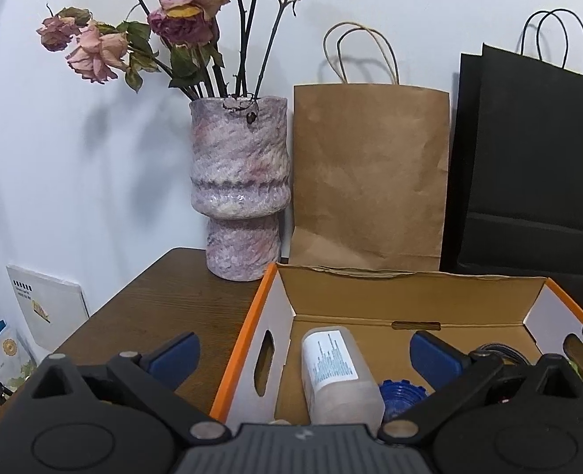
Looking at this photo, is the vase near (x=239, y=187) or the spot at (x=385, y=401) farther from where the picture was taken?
the vase near (x=239, y=187)
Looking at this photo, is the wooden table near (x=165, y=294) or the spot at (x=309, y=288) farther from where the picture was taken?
the wooden table near (x=165, y=294)
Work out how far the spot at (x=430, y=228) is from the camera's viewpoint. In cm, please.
39.7 centimetres
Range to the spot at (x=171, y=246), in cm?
59.3 centimetres
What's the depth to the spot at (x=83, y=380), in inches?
2.8 inches
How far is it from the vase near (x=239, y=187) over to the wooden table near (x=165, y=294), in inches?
6.8 inches
